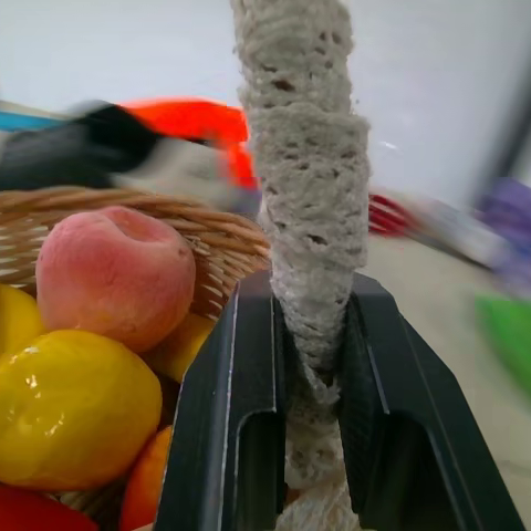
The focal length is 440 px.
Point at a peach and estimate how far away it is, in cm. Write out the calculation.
Pixel: (115, 271)
Opposite edges: (39, 255), (191, 295)
Span in the image = √((191 - 39)² + (295 - 255)²) = 157 px
Physical span ≈ 6.6 cm
Distance from the camera = focal length × physical span / span in the image = 440 × 6.6 / 157 = 18.5 cm
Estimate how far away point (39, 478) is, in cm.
13.3
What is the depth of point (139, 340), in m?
0.181
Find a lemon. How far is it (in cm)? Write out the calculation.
Pixel: (61, 415)
Opposite edges: (51, 490), (75, 331)
Span in the image = √((75 - 51)² + (490 - 331)²) = 161 px
Physical span ≈ 5.1 cm
Distance from the camera = focal length × physical span / span in the image = 440 × 5.1 / 161 = 13.9 cm
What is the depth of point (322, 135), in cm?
6.5
